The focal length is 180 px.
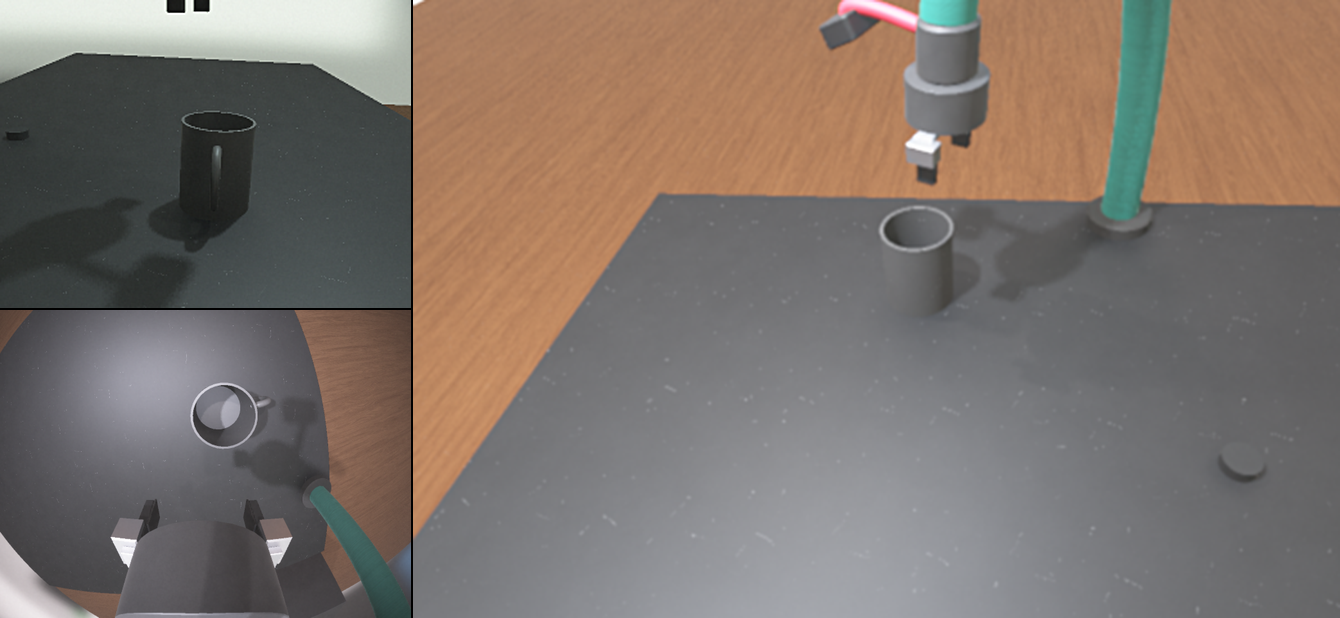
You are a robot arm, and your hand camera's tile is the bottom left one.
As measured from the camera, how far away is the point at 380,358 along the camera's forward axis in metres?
0.885

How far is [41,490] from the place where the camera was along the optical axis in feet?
1.337

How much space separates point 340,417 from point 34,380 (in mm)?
1716

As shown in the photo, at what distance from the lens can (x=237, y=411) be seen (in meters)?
0.330

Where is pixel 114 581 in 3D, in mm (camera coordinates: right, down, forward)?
(-383, 496, 591)

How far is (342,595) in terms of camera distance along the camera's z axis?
0.626m

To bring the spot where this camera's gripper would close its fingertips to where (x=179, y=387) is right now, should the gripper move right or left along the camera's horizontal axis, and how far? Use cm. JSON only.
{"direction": "left", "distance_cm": 4.5}

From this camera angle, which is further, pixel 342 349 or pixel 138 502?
pixel 342 349

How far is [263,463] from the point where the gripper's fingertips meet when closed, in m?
0.270

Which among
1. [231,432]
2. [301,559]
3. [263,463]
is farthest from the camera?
[301,559]

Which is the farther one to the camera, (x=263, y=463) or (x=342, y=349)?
(x=342, y=349)

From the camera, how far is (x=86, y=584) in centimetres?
63.9

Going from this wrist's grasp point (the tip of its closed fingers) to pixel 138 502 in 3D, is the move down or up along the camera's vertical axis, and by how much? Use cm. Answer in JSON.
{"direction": "down", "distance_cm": 5.8}

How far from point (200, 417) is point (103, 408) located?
0.203 metres

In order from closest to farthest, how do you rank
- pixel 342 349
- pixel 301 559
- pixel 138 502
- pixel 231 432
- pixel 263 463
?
pixel 231 432 < pixel 263 463 < pixel 138 502 < pixel 301 559 < pixel 342 349

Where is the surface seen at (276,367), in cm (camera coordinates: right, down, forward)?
(13.4, -18.4, 29.7)

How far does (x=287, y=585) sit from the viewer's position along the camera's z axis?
86.6 centimetres

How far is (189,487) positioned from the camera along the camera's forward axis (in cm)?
39.9

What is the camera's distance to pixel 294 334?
0.873 ft

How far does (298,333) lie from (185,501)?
1.451 ft

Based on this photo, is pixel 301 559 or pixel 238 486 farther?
pixel 301 559

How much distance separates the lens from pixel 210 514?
431 mm

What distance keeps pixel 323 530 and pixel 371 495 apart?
5.982ft

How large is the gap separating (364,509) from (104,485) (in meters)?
2.467

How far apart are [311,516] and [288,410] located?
0.312m

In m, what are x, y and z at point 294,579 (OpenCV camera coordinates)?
(0.552, 0.719, 0.881)

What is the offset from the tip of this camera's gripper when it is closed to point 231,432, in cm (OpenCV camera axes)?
(4.7, -8.8, 15.8)
